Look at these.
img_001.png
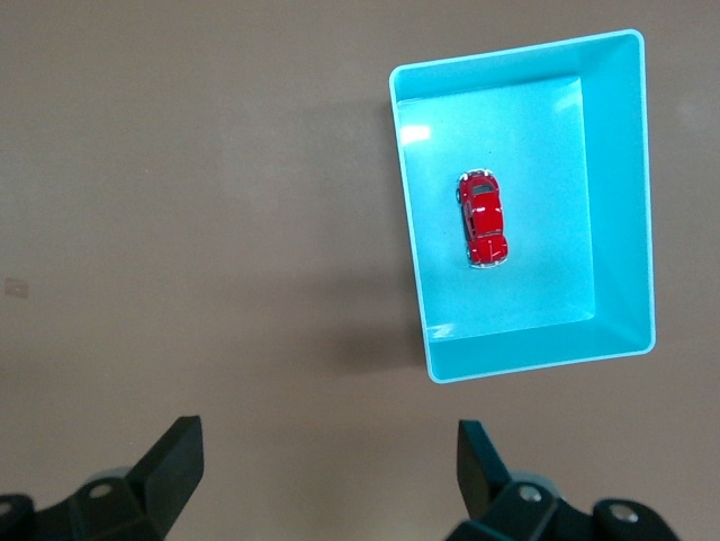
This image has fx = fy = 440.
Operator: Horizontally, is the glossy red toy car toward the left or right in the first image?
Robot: right
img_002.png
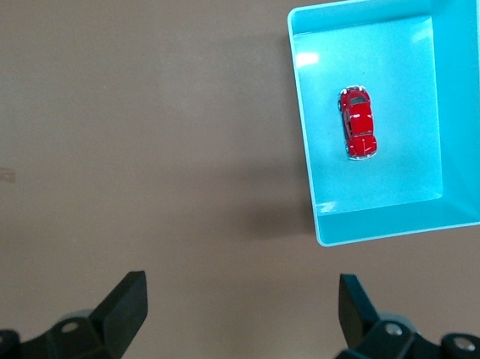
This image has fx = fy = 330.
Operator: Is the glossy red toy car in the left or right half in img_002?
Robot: right
